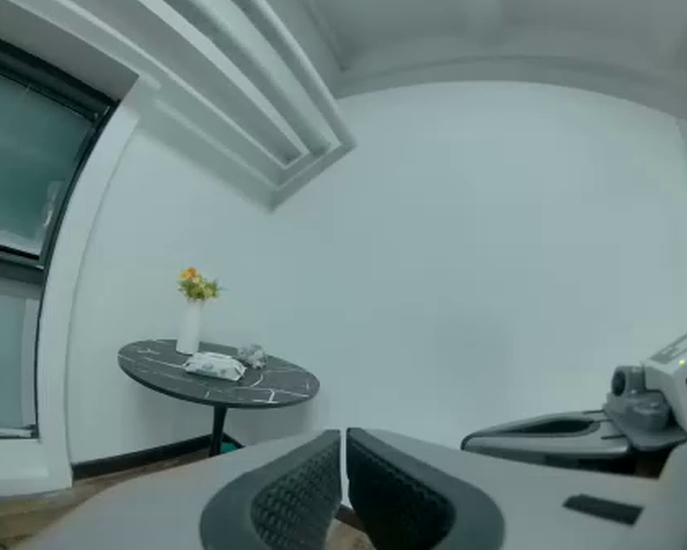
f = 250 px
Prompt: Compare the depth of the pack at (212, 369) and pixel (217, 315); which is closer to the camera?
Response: the pack at (212, 369)

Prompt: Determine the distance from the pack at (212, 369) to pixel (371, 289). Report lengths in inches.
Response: around 29.4 inches

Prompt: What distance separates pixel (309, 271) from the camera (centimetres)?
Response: around 133.7 centimetres

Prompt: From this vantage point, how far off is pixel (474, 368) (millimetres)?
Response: around 852 millimetres

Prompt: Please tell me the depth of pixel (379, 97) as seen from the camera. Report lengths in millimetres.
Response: around 1494 millimetres

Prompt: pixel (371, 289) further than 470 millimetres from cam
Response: yep

